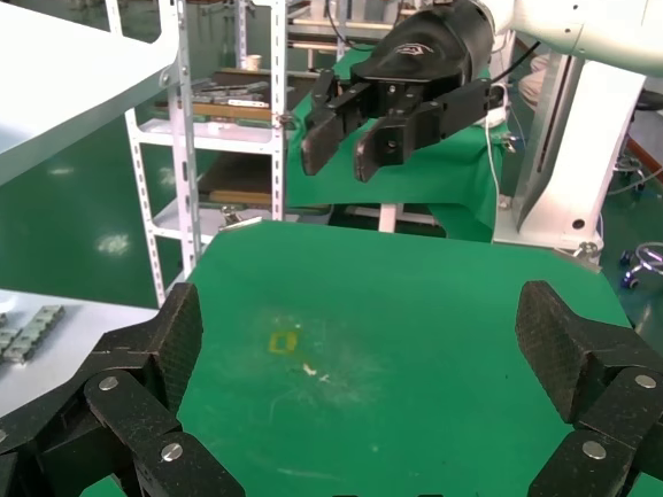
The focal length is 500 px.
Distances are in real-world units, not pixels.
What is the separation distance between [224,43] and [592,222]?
3.331 m

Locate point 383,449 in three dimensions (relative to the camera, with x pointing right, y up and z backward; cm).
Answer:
(4.8, -18.9, -46.4)

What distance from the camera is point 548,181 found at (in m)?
1.889

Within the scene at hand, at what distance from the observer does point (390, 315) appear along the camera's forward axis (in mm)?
642

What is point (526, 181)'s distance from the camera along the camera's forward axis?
6.517 ft

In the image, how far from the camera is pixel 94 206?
2643 millimetres

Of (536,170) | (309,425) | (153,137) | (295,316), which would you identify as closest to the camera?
(309,425)

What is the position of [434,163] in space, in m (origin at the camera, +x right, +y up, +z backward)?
(0.279, 0.229, -1.367)

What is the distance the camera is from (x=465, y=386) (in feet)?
1.777

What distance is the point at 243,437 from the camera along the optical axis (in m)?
0.463

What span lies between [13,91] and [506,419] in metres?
0.575

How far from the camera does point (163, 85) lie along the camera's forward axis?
0.552 metres

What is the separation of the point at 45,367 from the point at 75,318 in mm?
105

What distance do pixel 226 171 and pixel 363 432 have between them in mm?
1730

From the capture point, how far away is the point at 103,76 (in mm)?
525

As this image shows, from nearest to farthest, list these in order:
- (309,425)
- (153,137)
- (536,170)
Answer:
(309,425) < (153,137) < (536,170)

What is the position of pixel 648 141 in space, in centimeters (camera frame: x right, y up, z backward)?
(226.4, 76.2, -361.1)

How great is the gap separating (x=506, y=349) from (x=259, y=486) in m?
0.334

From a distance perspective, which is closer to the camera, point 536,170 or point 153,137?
point 153,137

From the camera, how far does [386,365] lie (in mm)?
562

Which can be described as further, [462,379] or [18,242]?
[18,242]

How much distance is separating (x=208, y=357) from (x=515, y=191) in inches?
77.08
